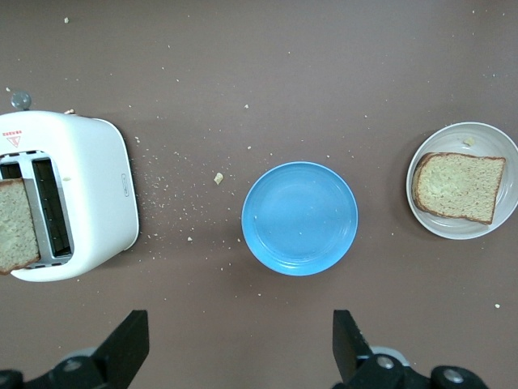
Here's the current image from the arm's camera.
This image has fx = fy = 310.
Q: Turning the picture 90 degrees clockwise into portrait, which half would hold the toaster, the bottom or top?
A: top
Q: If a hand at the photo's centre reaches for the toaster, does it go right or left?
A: left
